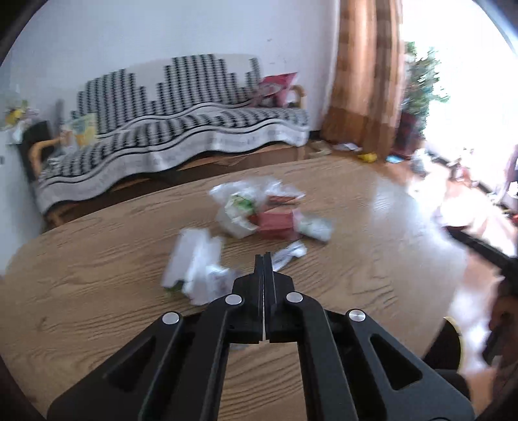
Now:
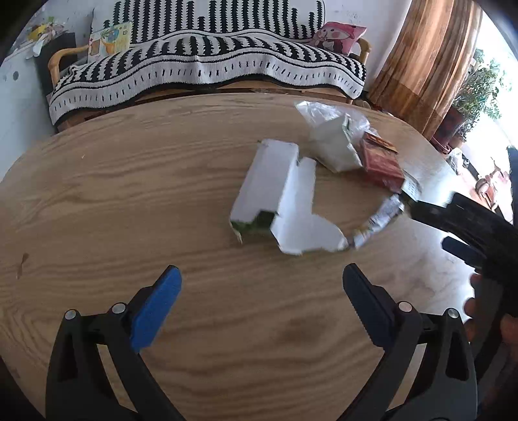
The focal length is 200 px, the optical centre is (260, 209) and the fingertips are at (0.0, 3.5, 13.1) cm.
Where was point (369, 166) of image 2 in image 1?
[262, 228]
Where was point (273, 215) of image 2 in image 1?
[182, 282]
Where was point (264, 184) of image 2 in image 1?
[178, 263]
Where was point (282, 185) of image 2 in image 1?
[188, 262]
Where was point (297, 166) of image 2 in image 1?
[207, 244]
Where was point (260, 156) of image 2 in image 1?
[178, 243]
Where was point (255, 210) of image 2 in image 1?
[173, 280]
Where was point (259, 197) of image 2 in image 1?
[176, 272]
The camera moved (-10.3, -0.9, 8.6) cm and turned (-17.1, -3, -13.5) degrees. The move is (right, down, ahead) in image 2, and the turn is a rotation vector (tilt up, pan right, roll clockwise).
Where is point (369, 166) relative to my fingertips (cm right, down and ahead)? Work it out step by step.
Same point in image 1: (262, 228)
Lens distortion: too large to triangulate
Estimated depth ~ 20.3 cm
Right of the camera ~ 12.7 cm
Down from the camera ~ -5.0 cm
Offset = (right, down, depth) - fingertips = (12.7, -5.0, 20.3) - (0.0, 3.5, 13.1) = (12.7, -8.5, 7.2) cm
Is that point where the fingertips would close? no
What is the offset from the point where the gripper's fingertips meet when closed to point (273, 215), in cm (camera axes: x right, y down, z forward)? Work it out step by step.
Same point in image 1: (182, 282)
Lens distortion: too large to triangulate
Estimated depth ~ 15.0 cm
Right of the camera = (x - centre x) * depth / focal length = (273 - 260) * 15.0 / 200 = 1.0 cm
Down from the camera = (y - centre y) * depth / focal length = (215 - 209) * 15.0 / 200 = 0.5 cm
Offset = (right, down, depth) - fingertips = (1.0, 0.5, 15.0) - (0.0, 3.5, 13.1) = (1.0, -3.0, 1.9) cm
Is that point where the fingertips would close? no
